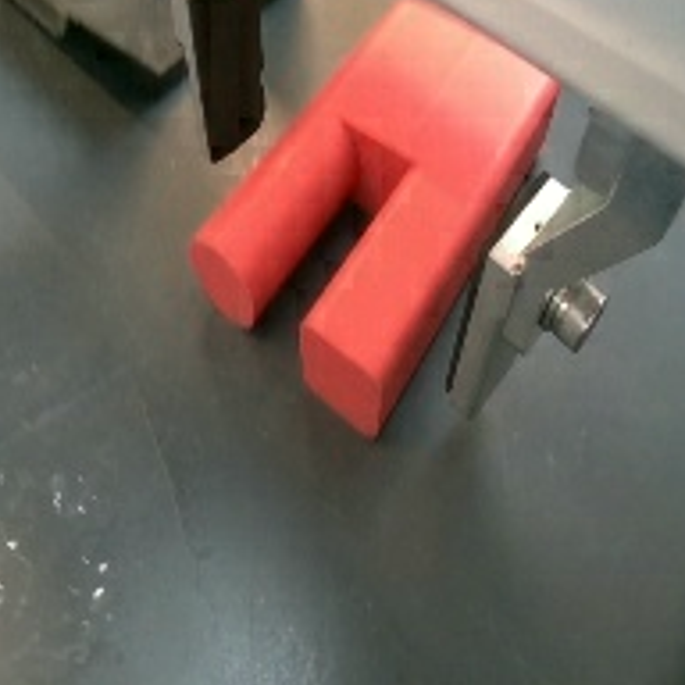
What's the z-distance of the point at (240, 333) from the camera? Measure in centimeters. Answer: 15.9 centimeters
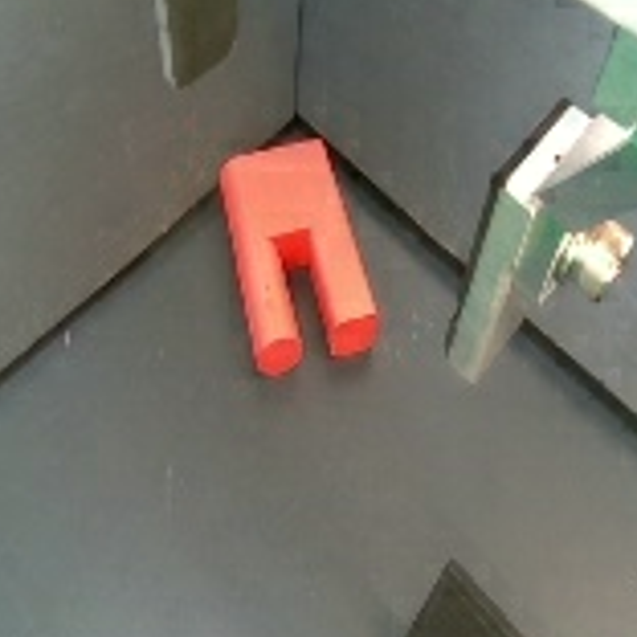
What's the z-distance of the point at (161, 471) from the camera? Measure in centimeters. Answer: 30.4 centimeters
